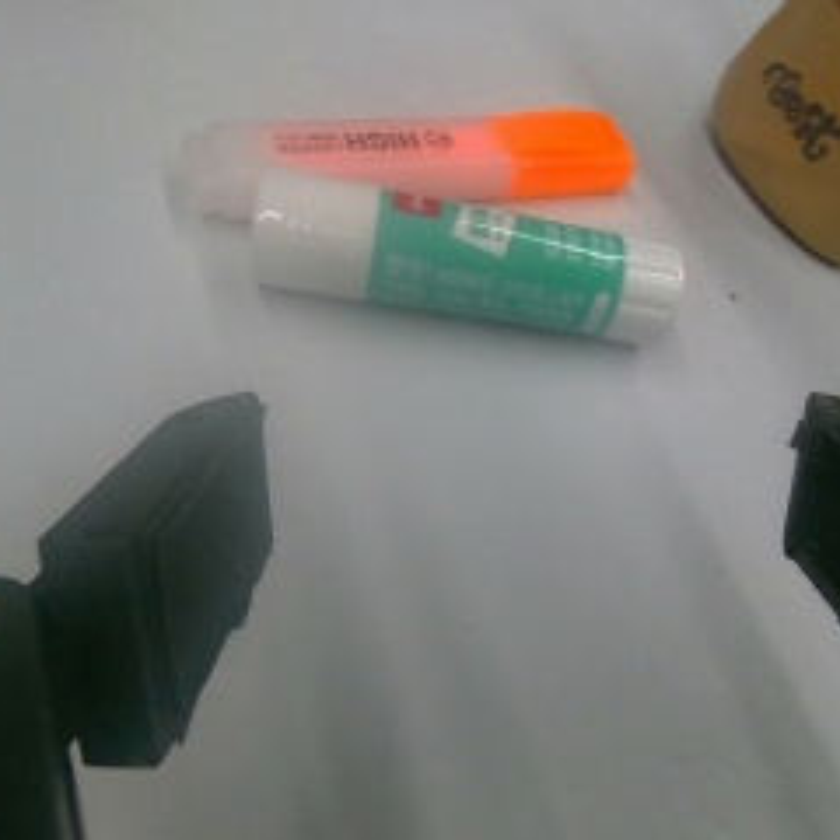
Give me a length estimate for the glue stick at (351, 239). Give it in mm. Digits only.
96
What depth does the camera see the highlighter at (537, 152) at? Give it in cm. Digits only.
20.4
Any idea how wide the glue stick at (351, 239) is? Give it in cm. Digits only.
2.3
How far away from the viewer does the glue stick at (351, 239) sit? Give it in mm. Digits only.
162
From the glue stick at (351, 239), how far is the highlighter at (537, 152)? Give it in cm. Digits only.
7.0
